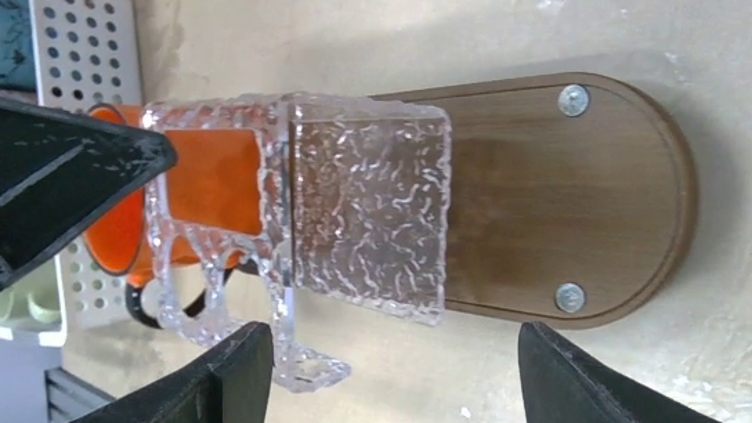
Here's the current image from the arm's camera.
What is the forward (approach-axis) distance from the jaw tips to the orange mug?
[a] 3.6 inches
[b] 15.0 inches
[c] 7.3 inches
a
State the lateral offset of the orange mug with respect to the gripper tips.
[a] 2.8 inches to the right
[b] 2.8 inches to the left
b
